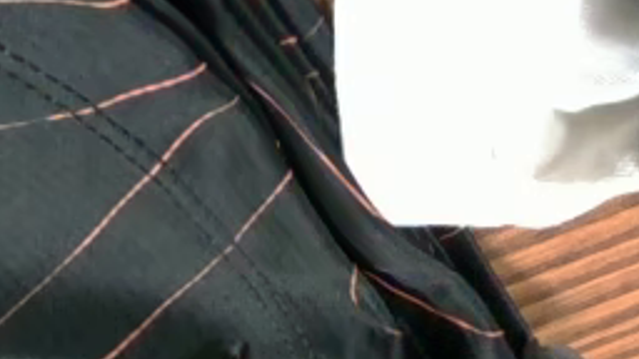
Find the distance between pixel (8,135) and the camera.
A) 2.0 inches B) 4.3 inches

B

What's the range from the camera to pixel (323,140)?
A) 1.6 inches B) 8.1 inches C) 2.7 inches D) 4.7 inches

D

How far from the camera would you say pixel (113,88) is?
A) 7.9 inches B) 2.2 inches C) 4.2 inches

C

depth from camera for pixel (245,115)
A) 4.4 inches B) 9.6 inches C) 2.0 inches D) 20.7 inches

A

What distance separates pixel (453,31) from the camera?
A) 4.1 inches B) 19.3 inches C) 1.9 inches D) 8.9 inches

A

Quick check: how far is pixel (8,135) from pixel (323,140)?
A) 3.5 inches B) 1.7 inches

B

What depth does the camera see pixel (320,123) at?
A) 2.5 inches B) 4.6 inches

B

